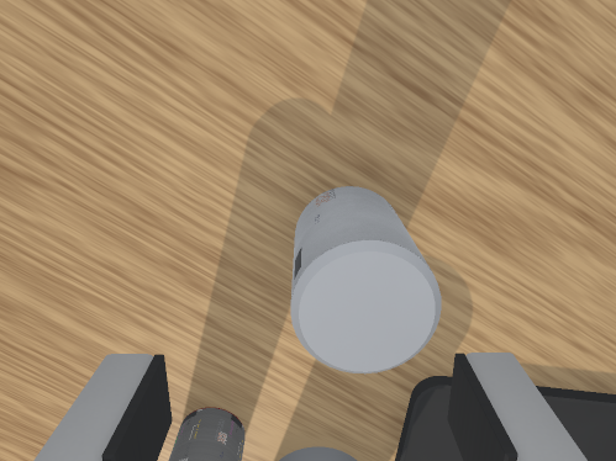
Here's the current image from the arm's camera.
In terms of distance from the camera, by what margin does the tray seen at <574, 408> exceed point <454, 180>? Answer: Roughly 6.0 centimetres
What's the distance from my viewpoint to point <567, 132>? Answer: Roughly 30.8 centimetres
From this vantage point, how far off is the can seen at <359, 284>? Answer: Roughly 22.2 centimetres
Give me the depth of point <304, 6>. Answer: Roughly 28.2 centimetres
Relative to the camera, is point <258, 329> nearer than point <570, 21>? Answer: No
Between point <354, 26> and point <183, 439>, what's closest to the camera? Answer: Point <354, 26>
